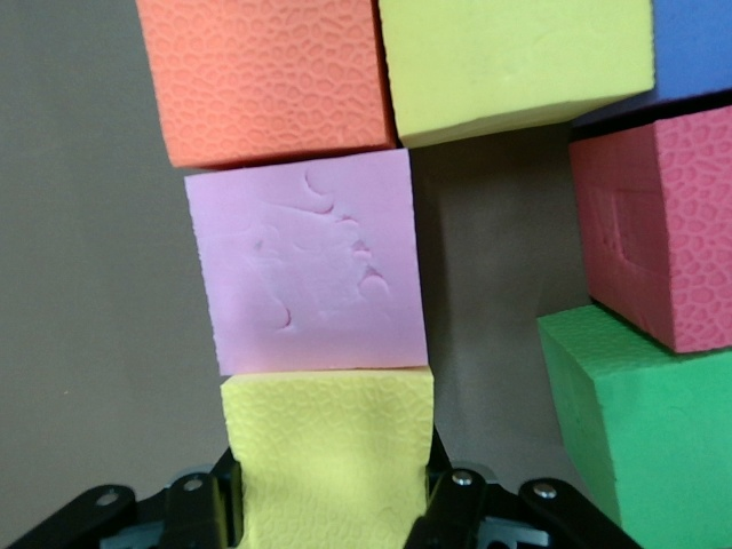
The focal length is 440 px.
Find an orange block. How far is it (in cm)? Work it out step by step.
Location: (263, 80)
Endpoints: (155, 86), (384, 65)
Span in pixels = sqrt((384 - 155)^2 + (86 - 65)^2) = 230 px
Actual span ≈ 6.1 cm
Distance = focal length * actual span / span in pixels = 440 * 6.1 / 230 = 11.7 cm
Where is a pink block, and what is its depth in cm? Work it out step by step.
Location: (309, 245)
Endpoints: (204, 277), (416, 257)
Span in pixels = sqrt((416 - 204)^2 + (277 - 257)^2) = 213 px
Actual span ≈ 6.1 cm
Distance = focal length * actual span / span in pixels = 440 * 6.1 / 213 = 12.6 cm
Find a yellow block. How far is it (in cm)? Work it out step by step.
Location: (332, 445)
Endpoints: (242, 464), (428, 457)
Span in pixels = sqrt((428 - 242)^2 + (464 - 457)^2) = 186 px
Actual span ≈ 5.3 cm
Distance = focal length * actual span / span in pixels = 440 * 5.3 / 186 = 12.5 cm
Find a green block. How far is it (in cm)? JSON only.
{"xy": [644, 411], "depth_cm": 12.1}
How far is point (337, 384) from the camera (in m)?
0.122
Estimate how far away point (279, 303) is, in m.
0.127
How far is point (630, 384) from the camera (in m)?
0.121
